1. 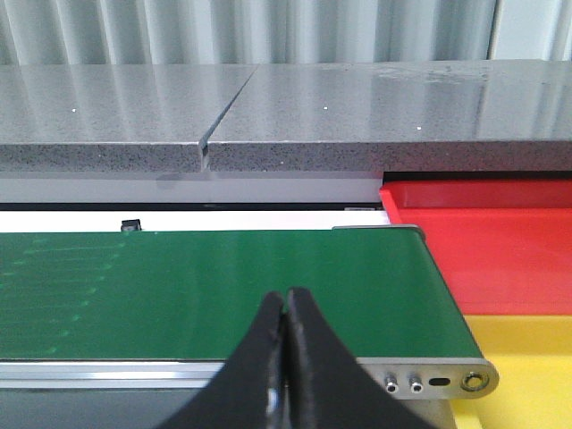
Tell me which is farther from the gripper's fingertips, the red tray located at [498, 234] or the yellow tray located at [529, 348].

The red tray.

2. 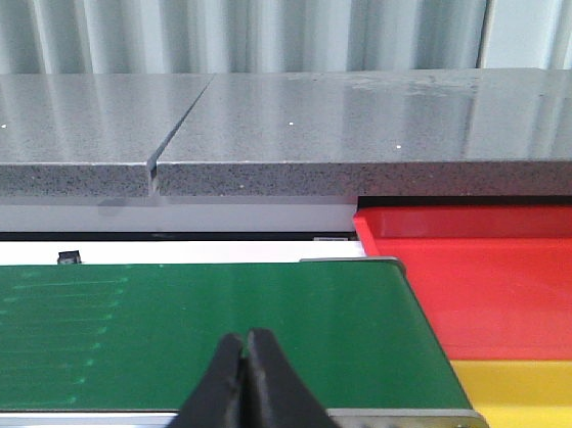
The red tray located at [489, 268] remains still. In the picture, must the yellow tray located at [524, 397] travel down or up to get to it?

Up.

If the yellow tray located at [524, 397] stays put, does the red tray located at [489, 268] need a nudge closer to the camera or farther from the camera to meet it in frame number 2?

Closer.

